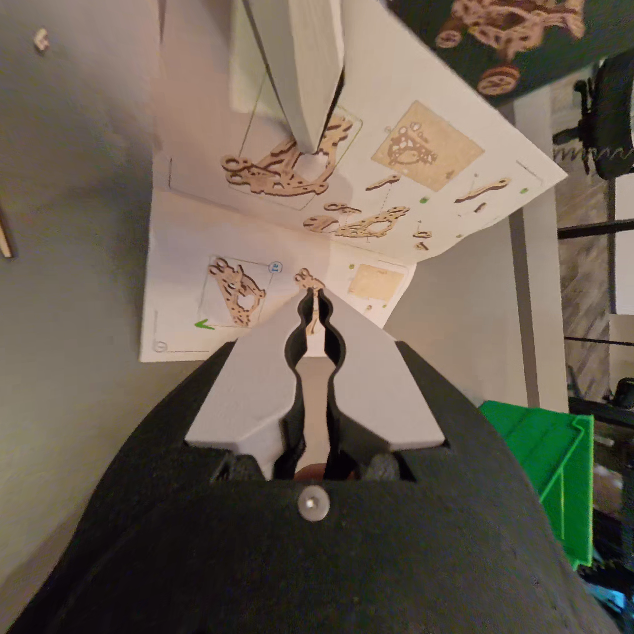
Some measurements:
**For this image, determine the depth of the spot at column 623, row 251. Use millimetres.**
That's 3303 mm.

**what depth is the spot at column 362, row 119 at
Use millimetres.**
That's 97 mm.

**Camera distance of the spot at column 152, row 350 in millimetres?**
It's 148 mm away.

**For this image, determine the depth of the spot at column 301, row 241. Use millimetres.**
Maybe 170 mm.

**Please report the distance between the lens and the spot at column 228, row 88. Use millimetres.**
The spot at column 228, row 88 sits about 87 mm away.

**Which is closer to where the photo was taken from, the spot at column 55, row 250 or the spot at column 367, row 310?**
The spot at column 55, row 250 is the nearer one.

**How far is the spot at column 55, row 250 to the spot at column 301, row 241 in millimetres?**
Looks like 121 mm.

